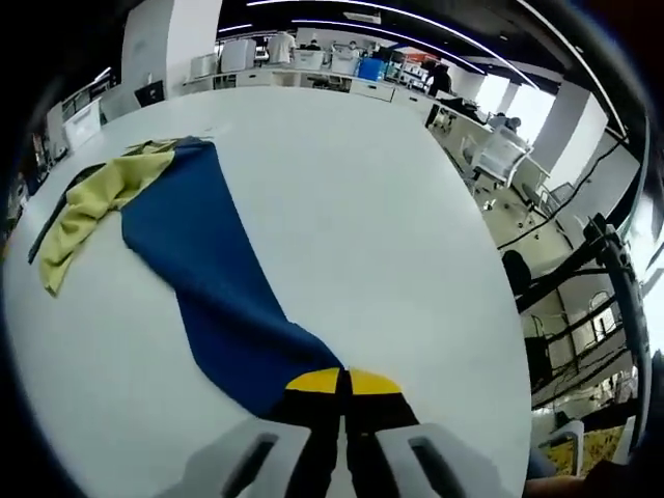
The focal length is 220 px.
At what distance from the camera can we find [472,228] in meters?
0.244

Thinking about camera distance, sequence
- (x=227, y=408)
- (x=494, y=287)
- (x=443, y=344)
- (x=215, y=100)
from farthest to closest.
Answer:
(x=215, y=100)
(x=494, y=287)
(x=443, y=344)
(x=227, y=408)

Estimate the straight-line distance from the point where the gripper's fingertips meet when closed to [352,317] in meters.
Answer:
0.029

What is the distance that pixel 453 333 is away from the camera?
0.153 metres

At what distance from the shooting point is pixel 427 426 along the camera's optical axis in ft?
0.182

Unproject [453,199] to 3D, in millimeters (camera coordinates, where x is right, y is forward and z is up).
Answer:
(165, 276, 98)

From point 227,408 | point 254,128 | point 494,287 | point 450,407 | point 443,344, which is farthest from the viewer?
point 254,128

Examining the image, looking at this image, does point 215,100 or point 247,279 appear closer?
point 247,279

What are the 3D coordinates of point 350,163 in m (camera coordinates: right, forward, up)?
(0.014, 0.275, 0.142)

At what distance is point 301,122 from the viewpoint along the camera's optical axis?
35.3 centimetres

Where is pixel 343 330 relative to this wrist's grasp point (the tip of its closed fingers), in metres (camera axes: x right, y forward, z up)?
(-0.009, 0.015, 0.013)

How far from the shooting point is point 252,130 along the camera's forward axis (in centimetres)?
31.0

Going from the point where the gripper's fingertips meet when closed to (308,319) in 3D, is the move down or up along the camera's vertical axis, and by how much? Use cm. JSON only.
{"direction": "up", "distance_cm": 2.1}

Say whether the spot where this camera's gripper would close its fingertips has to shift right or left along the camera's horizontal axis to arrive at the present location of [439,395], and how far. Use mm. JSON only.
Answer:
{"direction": "right", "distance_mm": 58}

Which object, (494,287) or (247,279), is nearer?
(247,279)

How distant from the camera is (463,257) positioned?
20.7cm

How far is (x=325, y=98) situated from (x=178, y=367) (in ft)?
2.433

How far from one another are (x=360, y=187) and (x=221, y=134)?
279mm

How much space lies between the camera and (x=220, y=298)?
12.7 centimetres

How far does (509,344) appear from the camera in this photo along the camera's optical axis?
154 mm

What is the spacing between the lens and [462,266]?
199 millimetres

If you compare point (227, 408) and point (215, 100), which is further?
point (215, 100)

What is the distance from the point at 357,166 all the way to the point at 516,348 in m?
0.289

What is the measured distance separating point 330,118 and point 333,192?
0.292 meters

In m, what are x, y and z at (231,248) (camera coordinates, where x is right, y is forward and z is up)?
(-0.087, 0.159, 0.015)

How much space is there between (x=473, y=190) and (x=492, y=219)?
13.71 inches

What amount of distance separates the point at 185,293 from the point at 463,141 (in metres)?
2.350
